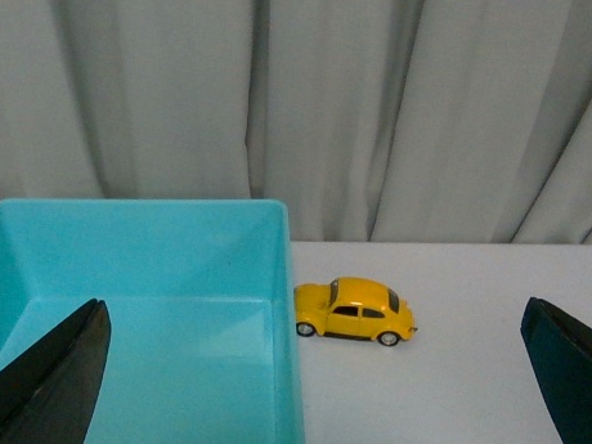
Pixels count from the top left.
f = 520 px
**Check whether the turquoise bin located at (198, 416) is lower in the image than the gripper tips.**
Yes.

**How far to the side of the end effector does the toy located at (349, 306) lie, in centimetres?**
Should be 6.2 centimetres to the right.

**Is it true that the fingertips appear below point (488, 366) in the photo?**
No.

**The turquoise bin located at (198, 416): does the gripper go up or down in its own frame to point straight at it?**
It's down in the gripper's frame.

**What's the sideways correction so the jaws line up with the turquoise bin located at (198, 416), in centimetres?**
About 5.4 centimetres to the left.

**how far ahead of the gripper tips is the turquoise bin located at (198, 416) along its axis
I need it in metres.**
About 0.162 metres, forward only.

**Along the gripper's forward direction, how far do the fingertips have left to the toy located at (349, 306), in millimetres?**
Approximately 236 millimetres.

